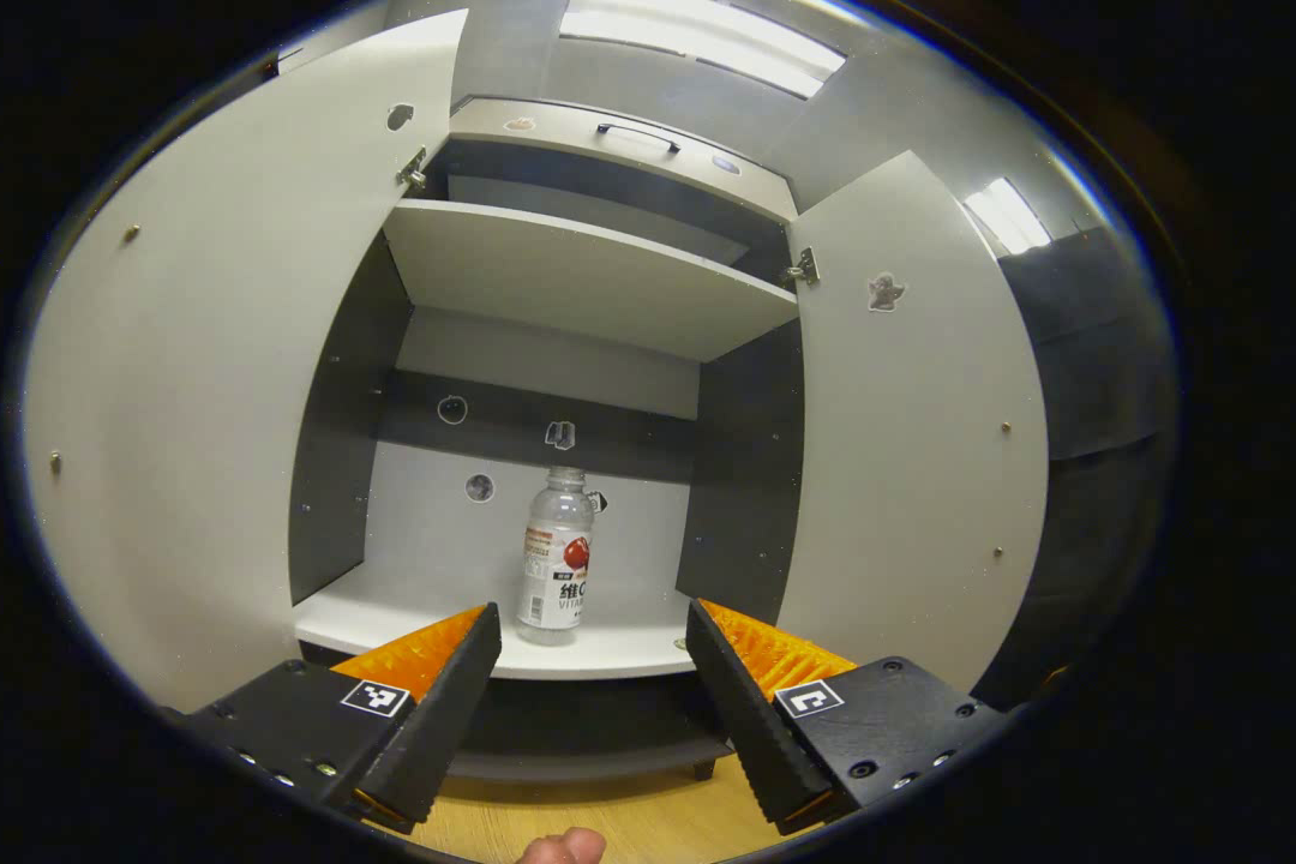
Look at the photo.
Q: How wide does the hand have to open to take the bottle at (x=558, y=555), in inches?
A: 2.4in
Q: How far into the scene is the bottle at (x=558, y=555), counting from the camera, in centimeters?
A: 32.3cm
